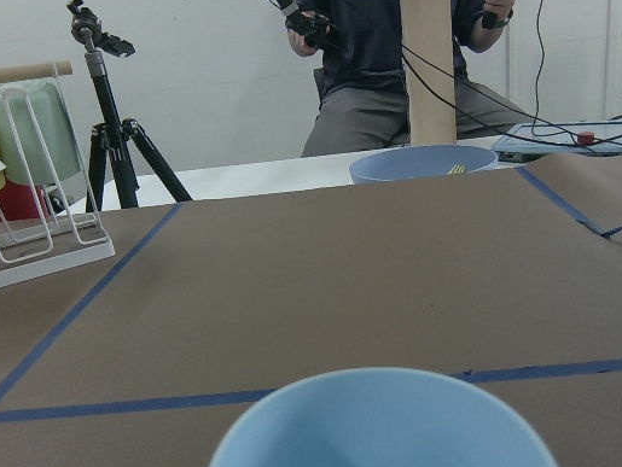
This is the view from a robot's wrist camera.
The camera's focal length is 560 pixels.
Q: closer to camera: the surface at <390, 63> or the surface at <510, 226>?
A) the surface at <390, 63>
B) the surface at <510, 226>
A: B)
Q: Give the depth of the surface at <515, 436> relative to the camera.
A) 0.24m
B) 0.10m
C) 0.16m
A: C)
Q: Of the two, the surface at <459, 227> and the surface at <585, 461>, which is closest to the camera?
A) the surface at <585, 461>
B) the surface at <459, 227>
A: A)
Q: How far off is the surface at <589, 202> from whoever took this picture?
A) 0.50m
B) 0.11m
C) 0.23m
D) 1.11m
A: A)
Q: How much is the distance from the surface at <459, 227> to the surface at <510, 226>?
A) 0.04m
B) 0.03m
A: A)
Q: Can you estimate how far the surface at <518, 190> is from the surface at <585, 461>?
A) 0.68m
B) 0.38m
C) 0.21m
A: B)
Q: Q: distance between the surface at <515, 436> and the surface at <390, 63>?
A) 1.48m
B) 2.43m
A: A)
